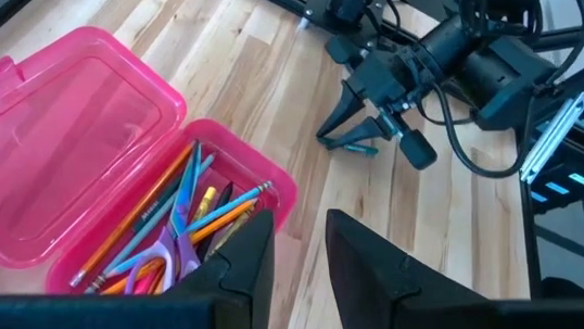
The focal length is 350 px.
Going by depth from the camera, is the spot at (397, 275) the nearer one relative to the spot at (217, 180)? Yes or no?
yes
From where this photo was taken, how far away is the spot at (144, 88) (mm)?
374 millimeters
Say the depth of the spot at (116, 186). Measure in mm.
310 millimeters
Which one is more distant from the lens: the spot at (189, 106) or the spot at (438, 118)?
the spot at (438, 118)
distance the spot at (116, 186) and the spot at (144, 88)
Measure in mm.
121 millimeters
